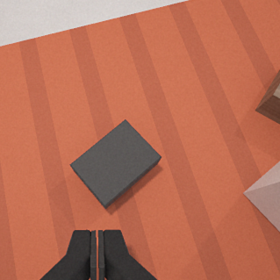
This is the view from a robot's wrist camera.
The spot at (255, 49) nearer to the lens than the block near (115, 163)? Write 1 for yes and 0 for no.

0

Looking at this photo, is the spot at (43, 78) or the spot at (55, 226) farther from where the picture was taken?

The spot at (43, 78).

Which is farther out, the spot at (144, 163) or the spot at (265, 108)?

The spot at (265, 108).

